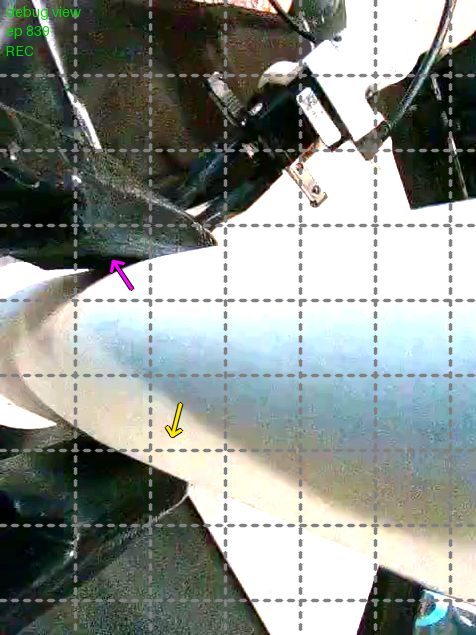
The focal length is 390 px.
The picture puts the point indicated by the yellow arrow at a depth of 0.059 meters.
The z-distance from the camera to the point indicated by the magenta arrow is 0.074 meters.
